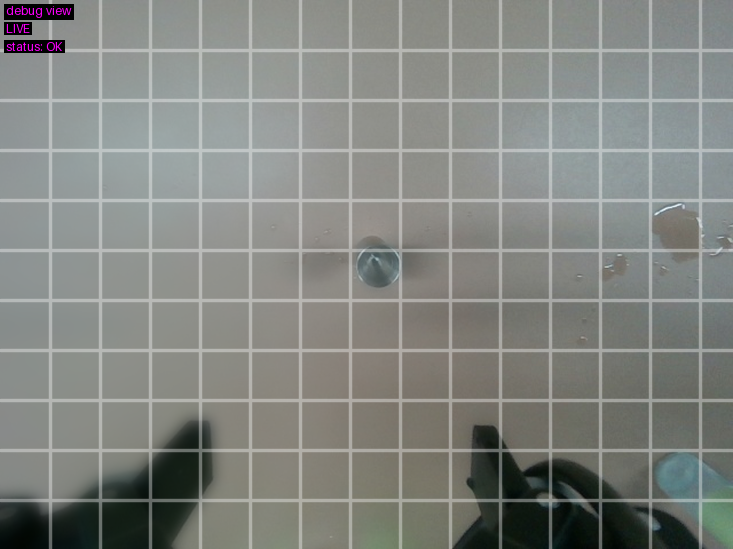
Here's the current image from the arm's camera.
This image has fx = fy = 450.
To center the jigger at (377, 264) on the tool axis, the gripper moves 1.8 cm right and 5.0 cm up.
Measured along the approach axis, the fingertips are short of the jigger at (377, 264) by 32.4 cm.
